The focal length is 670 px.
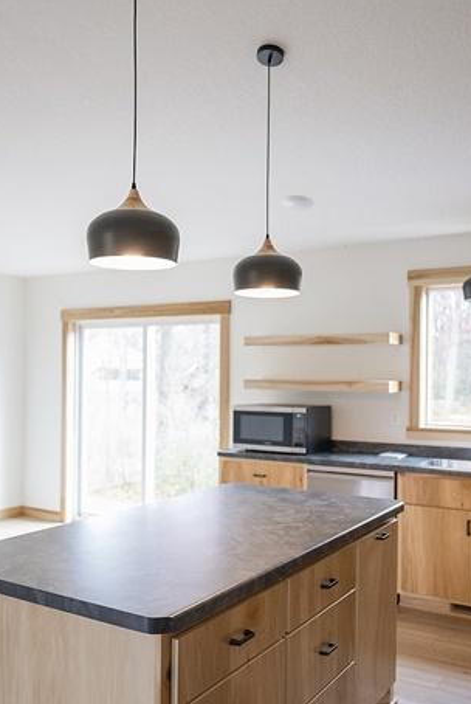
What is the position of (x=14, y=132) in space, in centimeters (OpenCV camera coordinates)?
(-127, -125, 385)

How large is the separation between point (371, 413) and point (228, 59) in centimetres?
289

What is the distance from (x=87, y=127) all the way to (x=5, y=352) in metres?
3.64

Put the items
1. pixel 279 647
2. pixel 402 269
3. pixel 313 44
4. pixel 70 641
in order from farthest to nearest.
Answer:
pixel 402 269 > pixel 313 44 > pixel 279 647 > pixel 70 641

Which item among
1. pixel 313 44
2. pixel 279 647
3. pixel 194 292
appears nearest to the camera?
pixel 279 647

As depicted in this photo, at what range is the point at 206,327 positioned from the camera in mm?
5978

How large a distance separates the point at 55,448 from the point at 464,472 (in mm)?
4150

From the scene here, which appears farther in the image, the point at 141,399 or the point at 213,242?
the point at 141,399

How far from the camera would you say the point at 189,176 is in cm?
416

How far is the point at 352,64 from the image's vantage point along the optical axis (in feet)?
9.69

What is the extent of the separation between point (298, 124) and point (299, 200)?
34.9 inches

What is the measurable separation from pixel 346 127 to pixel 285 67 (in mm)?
558

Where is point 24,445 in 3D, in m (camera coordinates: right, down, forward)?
(-2.23, 0.99, 6.93)

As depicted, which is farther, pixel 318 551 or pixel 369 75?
pixel 369 75

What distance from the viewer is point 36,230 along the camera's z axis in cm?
534

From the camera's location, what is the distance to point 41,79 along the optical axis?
10.9ft

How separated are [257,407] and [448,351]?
1429 millimetres

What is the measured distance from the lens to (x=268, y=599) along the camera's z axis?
194 centimetres

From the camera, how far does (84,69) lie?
3.19m

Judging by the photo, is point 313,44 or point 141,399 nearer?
point 313,44

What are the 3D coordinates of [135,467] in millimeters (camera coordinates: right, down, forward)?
(-953, 1100, 6291)

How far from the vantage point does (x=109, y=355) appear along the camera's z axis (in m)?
6.56

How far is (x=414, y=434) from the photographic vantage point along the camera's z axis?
487cm
